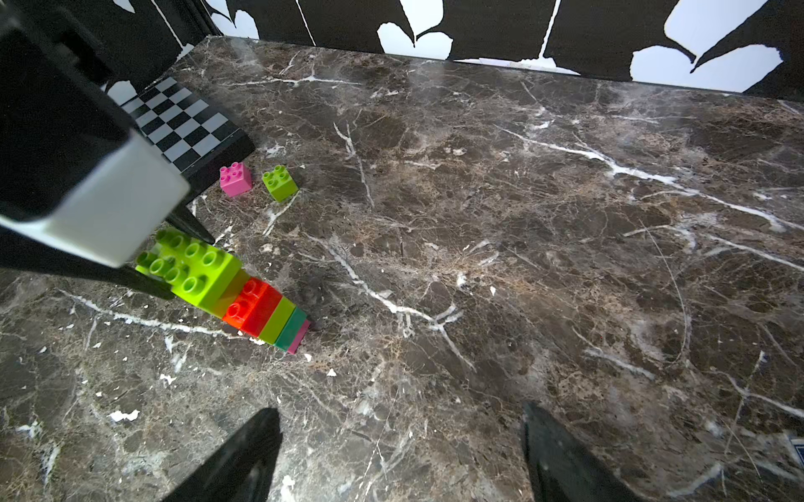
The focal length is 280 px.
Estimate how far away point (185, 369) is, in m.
0.277
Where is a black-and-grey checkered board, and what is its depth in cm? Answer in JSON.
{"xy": [182, 125], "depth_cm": 42.6}
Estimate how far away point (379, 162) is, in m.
0.367
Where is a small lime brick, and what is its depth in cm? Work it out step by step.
Position in the image: (281, 182)
Endpoints: (272, 170), (288, 198)
Size in the image = √((288 − 272)² + (198 − 170)²) = 32 px
Real size ≈ 3.9 cm
Distance from the camera = focal length × real size / size in the image = 280 × 3.9 / 32 = 34.1 cm
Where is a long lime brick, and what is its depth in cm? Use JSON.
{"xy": [196, 269], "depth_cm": 16.3}
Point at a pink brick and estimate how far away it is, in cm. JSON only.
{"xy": [235, 177], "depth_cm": 36.5}
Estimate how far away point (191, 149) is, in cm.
39.6
